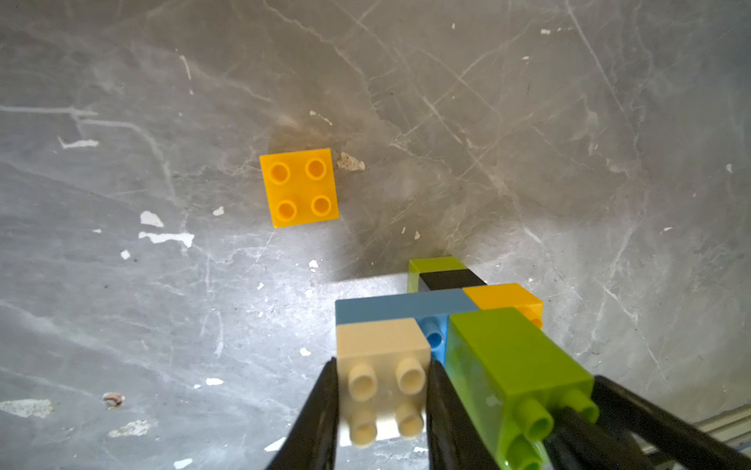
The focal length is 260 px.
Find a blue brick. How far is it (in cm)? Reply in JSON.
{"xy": [428, 307], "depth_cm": 11.5}
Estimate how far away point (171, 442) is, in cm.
16.1
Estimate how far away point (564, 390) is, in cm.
7.8
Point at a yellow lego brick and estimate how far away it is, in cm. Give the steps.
Position in the image: (298, 173)
Opposite edges: (266, 192), (334, 182)
Apparent size = √((334 - 266)² + (192 - 182)²) = 69 px
True size ≈ 3.1 cm
Distance from the camera = focal length × true size / apparent size = 260 × 3.1 / 69 = 11.7 cm
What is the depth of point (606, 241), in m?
0.201
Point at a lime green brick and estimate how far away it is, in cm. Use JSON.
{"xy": [517, 379], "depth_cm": 8.0}
